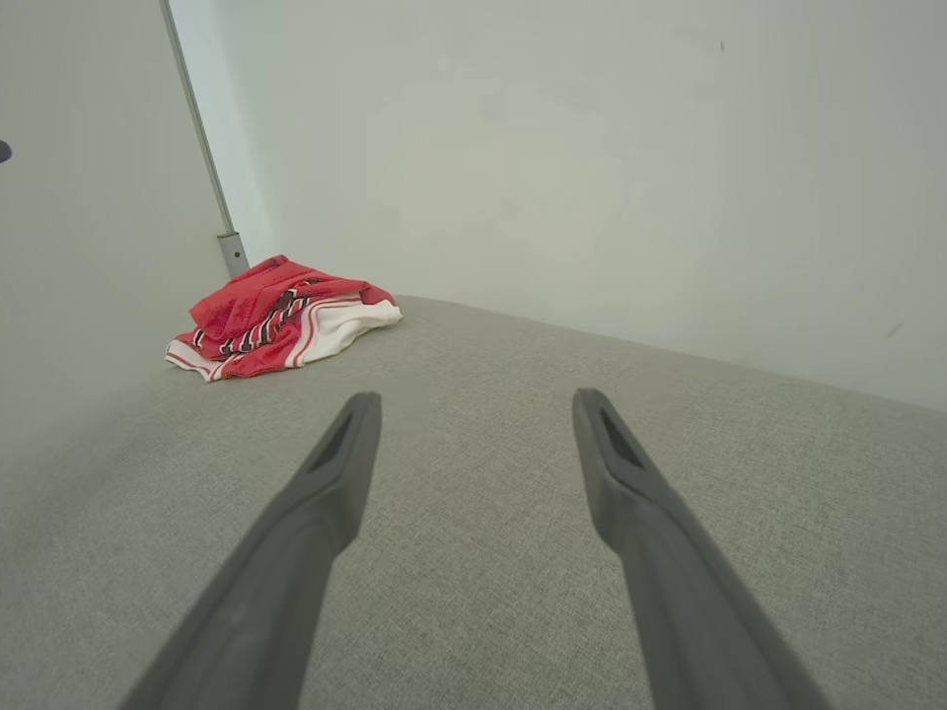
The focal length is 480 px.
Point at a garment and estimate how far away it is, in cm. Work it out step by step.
Location: (284, 317)
Endpoints: (165, 355), (367, 283)
Apparent size = sqrt((367 - 165)**2 + (355 - 283)**2) = 214 px
Real size ~ 22.1 cm
Distance = focal length * real size / apparent size = 480 * 22.1 / 214 = 49.6 cm
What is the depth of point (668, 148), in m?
0.50
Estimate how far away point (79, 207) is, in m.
0.84
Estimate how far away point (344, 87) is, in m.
0.76
